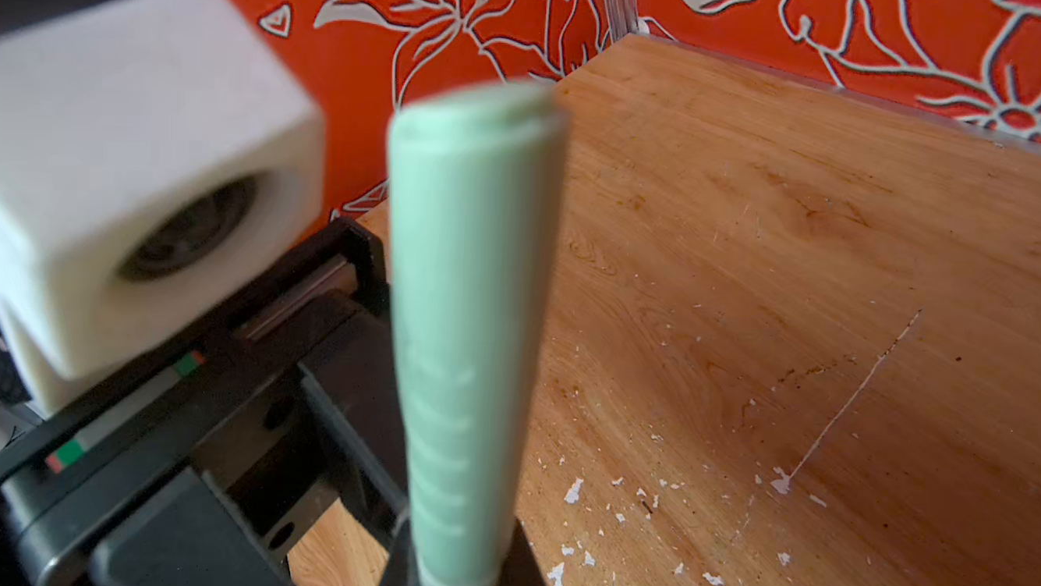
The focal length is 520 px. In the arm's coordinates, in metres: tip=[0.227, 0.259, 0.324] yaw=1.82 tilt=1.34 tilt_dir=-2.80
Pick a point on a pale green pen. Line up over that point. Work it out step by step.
Pale green pen: pixel (453, 231)
Going straight down, the gripper lands at: (453, 543)
Error right in the picture ≈ 0.025 m
Error up in the picture ≈ -0.005 m, ignoring height (the point only appears above the landing spot because of the viewpoint)
Picture right, in the arm's axes = (cos(yaw), sin(yaw)) = (cos(1.82), sin(1.82)) = (-0.247, 0.969)
Picture up, in the arm's axes = (-sin(yaw), cos(yaw)) = (-0.969, -0.247)
Move = error right × picture right + error up × picture up = 0.025 × (-0.247, 0.969) + (-0.005) × (-0.969, -0.247) = (-0.001, 0.025) m
Target = tip + move = (0.227, 0.259) + (-0.001, 0.025) = (0.226, 0.284) m
Distance to move = √((-0.001)² + 0.025²) = 0.025 m
Lined up before moving (within 0.02 m)? 0.025 ≥ 0.02, so no
